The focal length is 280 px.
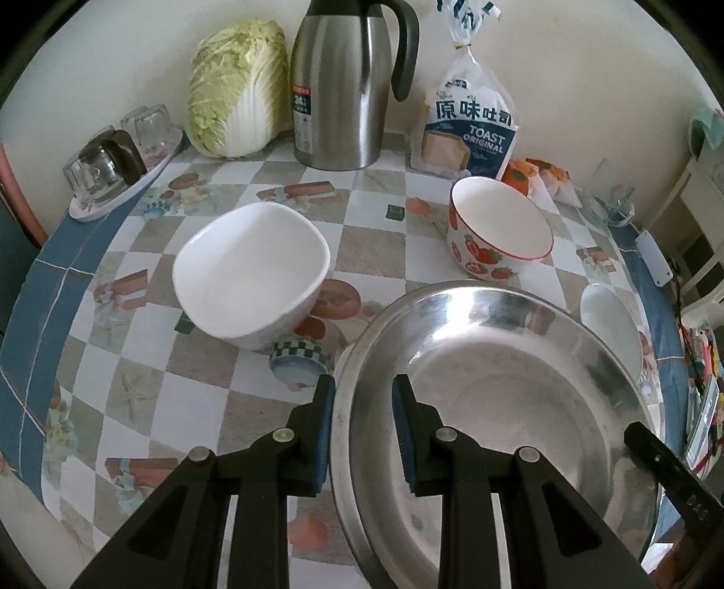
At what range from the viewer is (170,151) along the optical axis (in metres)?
0.337

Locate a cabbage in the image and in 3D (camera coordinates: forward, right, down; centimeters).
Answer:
[235, 86], at (22.0, -14.6, -26.2)

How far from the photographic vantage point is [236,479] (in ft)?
0.203

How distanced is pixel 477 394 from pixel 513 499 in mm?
101

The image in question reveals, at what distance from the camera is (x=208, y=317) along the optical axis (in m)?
0.163

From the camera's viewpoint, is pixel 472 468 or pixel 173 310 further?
pixel 173 310

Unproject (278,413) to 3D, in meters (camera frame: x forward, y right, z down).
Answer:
(0.190, -0.061, 0.076)

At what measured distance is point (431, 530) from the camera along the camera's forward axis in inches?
4.04

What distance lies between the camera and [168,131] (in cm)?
33.9

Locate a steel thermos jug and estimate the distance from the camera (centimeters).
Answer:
(344,86), 23.8 centimeters

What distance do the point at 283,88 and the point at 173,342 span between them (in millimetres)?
330

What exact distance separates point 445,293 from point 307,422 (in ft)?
0.358

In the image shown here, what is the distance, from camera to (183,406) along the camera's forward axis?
0.596 ft

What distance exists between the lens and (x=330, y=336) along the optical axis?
0.223m

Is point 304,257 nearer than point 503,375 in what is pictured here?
No

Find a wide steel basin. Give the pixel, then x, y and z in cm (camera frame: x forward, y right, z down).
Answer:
(521, 399), at (15.1, 10.3, 5.7)

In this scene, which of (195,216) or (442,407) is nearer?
(442,407)

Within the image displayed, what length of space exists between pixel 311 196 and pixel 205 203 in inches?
5.40

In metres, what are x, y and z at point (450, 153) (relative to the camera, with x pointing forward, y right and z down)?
(0.303, 0.116, -0.203)

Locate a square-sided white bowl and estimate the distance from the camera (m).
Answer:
[249, 272], 0.240 m

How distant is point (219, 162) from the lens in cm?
33.3

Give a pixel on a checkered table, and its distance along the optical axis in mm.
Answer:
(150, 385), 184 mm
